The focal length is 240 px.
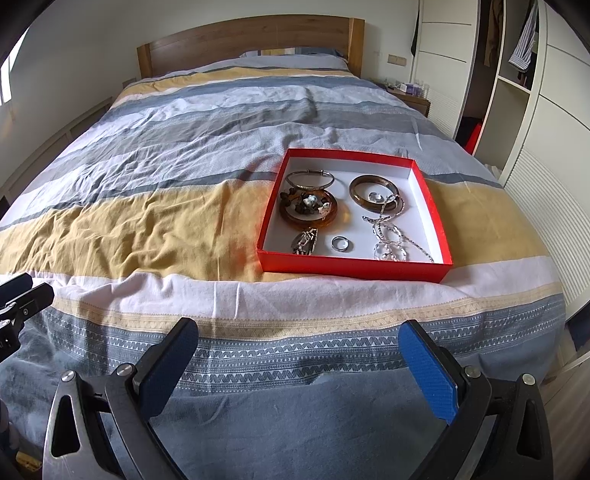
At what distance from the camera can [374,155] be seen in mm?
337

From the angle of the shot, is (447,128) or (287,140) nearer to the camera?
(287,140)

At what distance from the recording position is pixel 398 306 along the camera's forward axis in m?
0.203

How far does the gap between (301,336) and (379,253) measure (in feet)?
0.441

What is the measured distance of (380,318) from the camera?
0.640ft

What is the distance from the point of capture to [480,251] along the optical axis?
0.245 metres

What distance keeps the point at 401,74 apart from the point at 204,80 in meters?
1.597

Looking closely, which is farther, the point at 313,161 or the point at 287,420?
the point at 313,161

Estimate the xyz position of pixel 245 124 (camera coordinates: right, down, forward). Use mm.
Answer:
(-119, -277, 510)

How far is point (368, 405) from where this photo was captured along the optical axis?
12.1 cm

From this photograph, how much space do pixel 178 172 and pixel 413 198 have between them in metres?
0.401

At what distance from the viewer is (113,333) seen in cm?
18.1

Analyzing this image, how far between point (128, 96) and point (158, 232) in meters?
1.586

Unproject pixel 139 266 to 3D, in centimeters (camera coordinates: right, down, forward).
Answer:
(-19.1, 3.0, 24.3)

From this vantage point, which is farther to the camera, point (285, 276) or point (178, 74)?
point (178, 74)

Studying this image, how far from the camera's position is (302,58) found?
1249mm

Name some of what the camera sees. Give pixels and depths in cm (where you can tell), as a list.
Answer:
- red box (354, 266): 21.9 cm
- silver bangle (309, 179)
- silver chain (389, 236)
- amber bangle (374, 191)
- bedside table (408, 99): 138.1 cm
- white wardrobe (530, 106)

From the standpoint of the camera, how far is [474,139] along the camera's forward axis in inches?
42.79
